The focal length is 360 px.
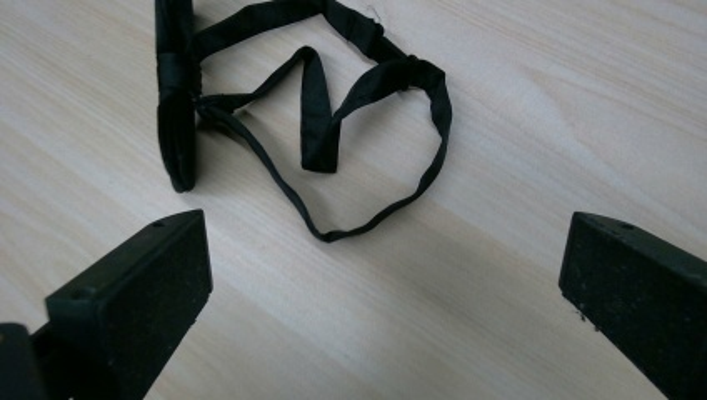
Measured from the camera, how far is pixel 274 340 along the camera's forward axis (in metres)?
0.164

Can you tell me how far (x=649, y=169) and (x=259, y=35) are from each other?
0.185 m

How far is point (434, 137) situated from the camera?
0.162m

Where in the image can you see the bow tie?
[309,107]

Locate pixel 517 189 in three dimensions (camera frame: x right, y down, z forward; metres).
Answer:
(0.071, -0.005, 0.154)

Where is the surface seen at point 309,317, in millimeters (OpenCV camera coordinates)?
(-19, 52, 163)

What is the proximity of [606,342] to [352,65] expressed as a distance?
160mm

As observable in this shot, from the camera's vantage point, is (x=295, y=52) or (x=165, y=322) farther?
(x=295, y=52)

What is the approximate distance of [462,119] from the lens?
0.161 metres

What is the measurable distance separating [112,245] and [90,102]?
0.078 metres

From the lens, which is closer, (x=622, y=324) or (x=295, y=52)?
(x=622, y=324)

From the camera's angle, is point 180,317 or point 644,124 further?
point 644,124

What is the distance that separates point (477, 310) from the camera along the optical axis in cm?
15.2

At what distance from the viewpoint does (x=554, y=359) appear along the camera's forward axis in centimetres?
14.6

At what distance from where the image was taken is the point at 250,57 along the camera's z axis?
0.589 ft

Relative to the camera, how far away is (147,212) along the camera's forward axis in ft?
0.592

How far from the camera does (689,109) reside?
0.147 metres

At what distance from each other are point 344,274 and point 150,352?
0.331 ft
